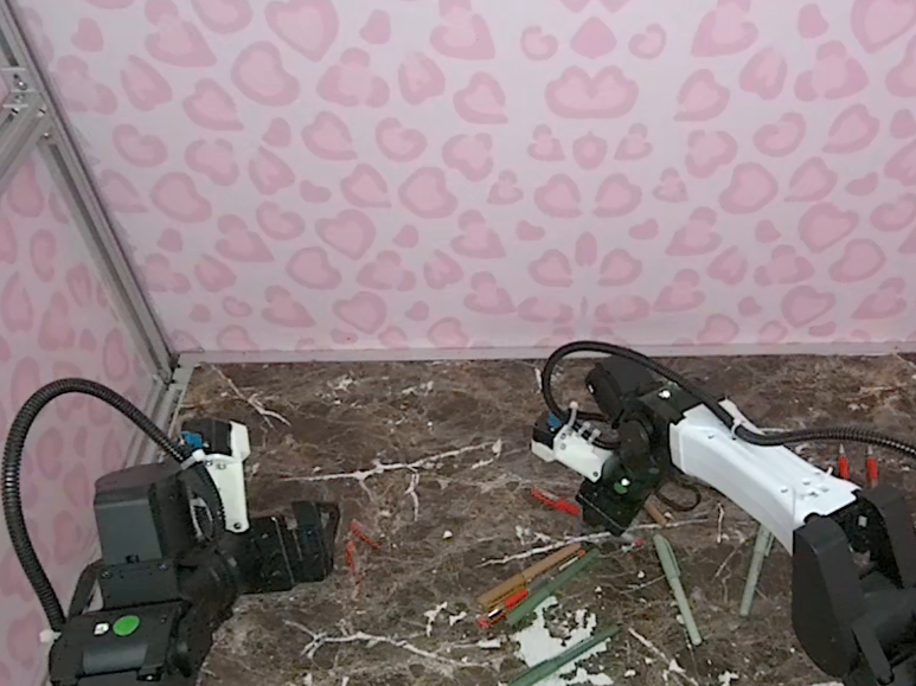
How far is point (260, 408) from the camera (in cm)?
118.4
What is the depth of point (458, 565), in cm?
102.0
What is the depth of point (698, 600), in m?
0.990
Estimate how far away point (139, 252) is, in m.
1.137
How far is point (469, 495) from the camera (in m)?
1.083
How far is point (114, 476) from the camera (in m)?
0.621
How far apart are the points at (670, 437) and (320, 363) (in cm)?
62.5
